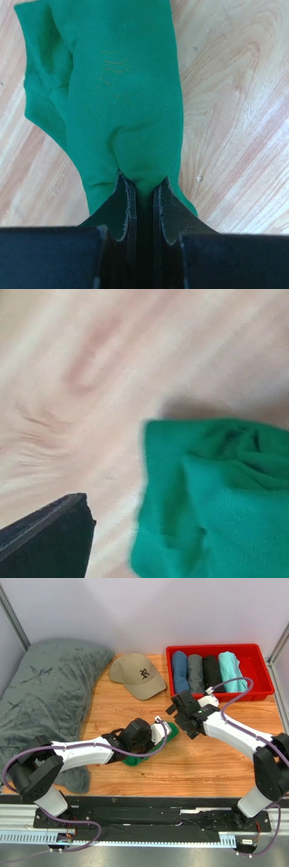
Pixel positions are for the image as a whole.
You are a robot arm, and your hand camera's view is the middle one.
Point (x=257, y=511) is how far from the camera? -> Point (x=257, y=511) sits 18.0 centimetres from the camera.
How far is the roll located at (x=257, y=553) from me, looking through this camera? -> From the lens, the roll located at (x=257, y=553) is about 18.5 centimetres away.
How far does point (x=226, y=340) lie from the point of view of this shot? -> Looking through the camera, point (x=226, y=340) is about 23.4 centimetres away.
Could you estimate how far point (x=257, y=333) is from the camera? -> Point (x=257, y=333) has a depth from the camera of 22.5 centimetres.
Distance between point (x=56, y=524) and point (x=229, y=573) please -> distance from point (x=56, y=524) to point (x=229, y=573) is roughly 8.3 centimetres
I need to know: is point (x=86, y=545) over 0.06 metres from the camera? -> Yes.
